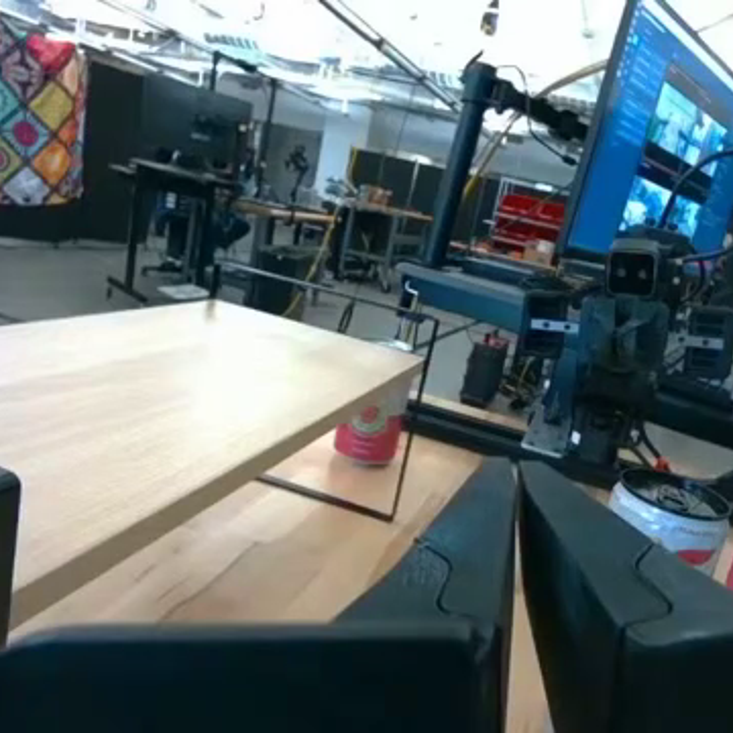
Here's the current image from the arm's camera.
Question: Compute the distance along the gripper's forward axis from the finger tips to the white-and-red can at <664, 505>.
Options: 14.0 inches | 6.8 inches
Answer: 6.8 inches

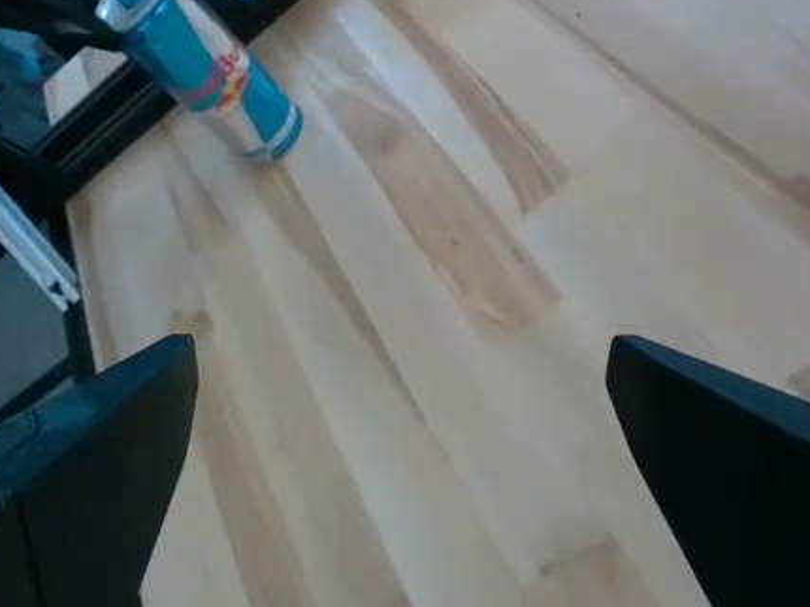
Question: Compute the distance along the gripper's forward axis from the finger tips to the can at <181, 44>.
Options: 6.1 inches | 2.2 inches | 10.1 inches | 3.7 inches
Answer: 10.1 inches

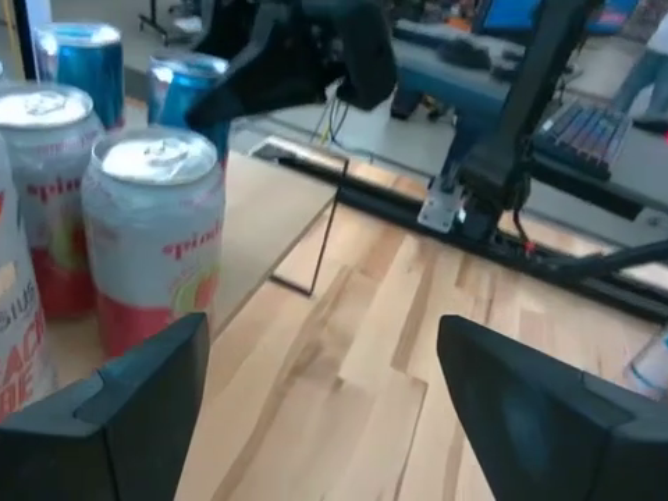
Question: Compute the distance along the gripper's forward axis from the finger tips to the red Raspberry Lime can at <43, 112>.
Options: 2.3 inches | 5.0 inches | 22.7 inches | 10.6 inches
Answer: 5.0 inches

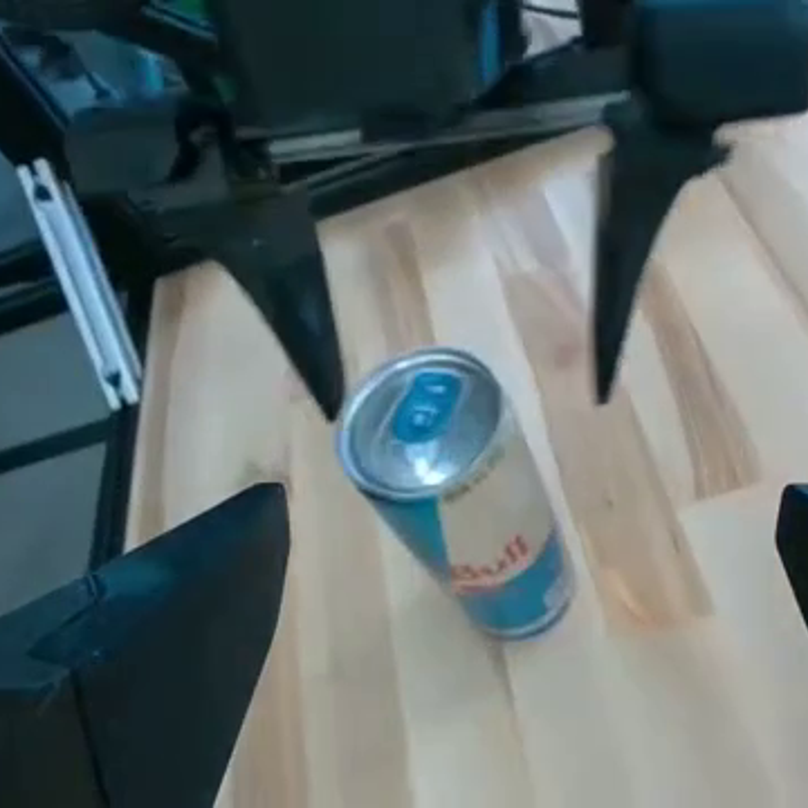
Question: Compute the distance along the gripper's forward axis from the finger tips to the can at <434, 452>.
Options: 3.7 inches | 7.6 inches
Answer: 3.7 inches

